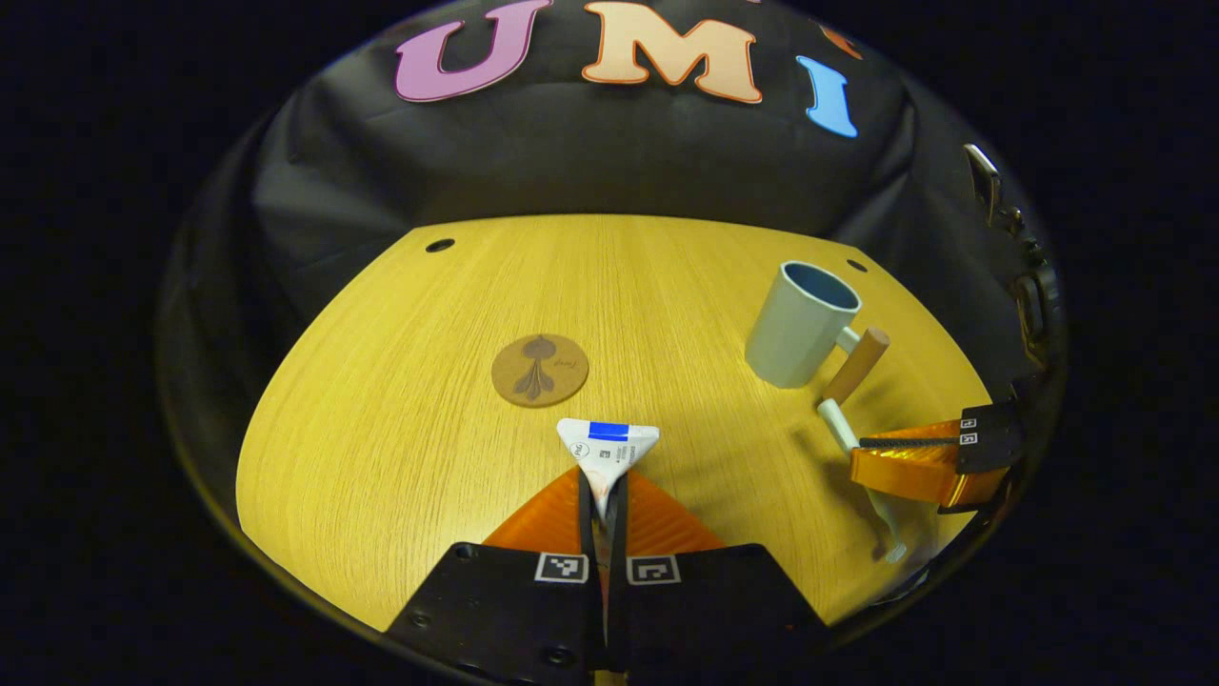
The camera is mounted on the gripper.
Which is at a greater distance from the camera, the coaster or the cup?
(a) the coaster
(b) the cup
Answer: (a)
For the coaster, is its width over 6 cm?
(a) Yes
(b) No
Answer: (a)
